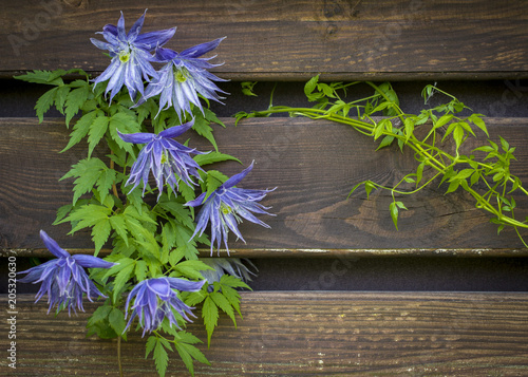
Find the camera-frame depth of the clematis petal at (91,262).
51 centimeters.
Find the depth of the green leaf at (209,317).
58 centimeters.
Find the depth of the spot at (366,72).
63 centimeters.
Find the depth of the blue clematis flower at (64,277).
50 centimeters.
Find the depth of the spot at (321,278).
67 centimeters.
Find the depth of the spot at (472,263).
67 centimeters.
